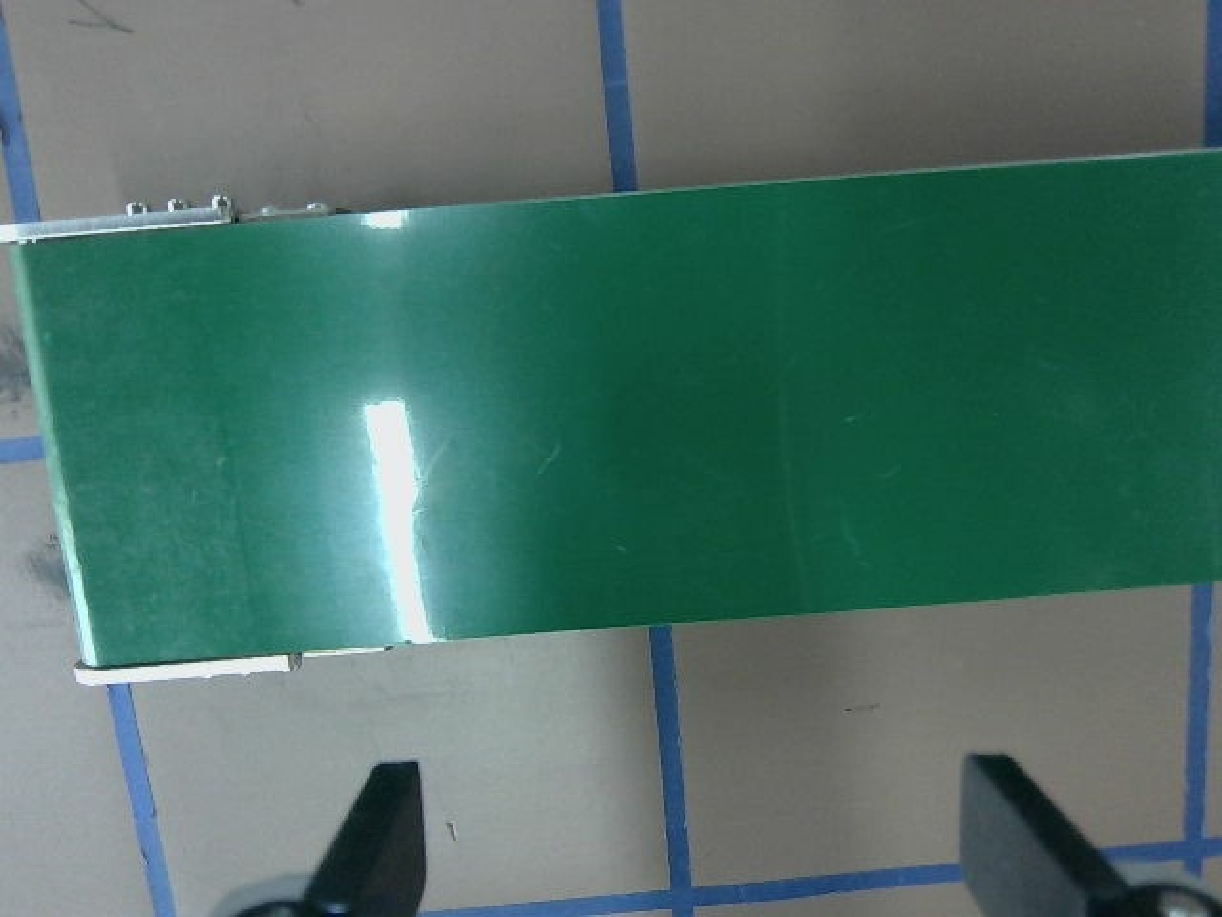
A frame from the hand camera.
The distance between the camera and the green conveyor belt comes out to 309 millimetres.
